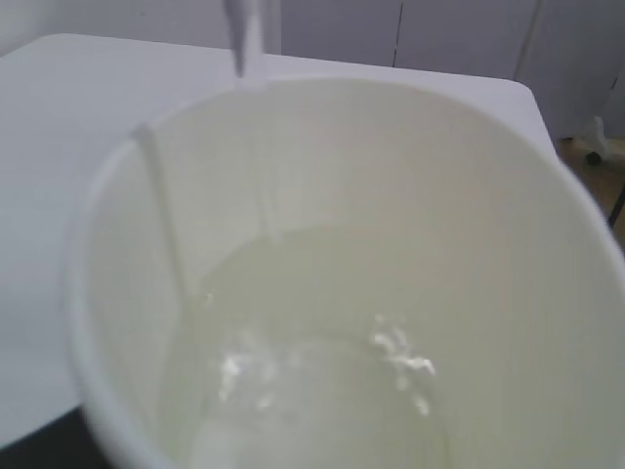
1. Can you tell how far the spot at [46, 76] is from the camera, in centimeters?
52.0
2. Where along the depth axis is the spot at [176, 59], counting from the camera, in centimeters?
57.3
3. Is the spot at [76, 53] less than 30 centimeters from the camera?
No.
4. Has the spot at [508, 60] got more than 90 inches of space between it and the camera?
No.
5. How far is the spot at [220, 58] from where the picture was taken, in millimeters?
580
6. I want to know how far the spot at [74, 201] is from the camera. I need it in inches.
13.8
